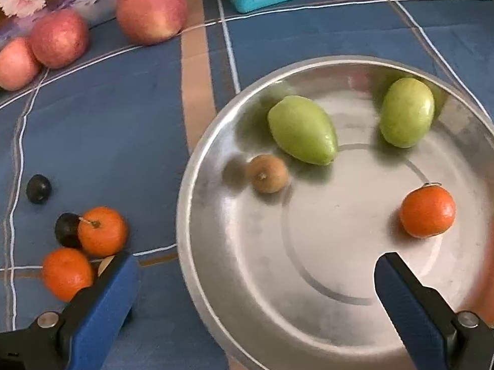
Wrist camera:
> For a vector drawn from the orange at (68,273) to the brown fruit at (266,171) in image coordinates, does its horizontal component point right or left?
right
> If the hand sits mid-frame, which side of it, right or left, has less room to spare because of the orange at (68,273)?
left
